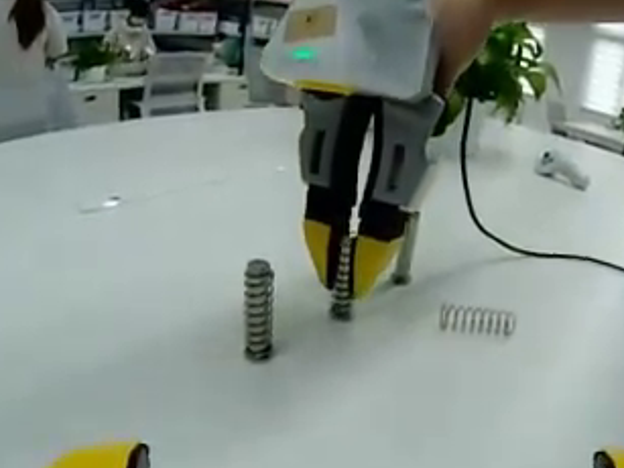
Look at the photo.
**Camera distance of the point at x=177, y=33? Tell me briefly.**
509.6 centimetres or so.

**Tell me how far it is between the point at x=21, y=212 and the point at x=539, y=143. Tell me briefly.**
Looks like 139.7 centimetres.

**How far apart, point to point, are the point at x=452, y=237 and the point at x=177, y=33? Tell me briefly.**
Looks like 572.2 centimetres.

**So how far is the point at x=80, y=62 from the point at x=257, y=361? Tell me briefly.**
Looks like 366.4 centimetres.

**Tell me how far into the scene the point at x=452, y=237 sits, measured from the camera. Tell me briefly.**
42.9 centimetres or so.

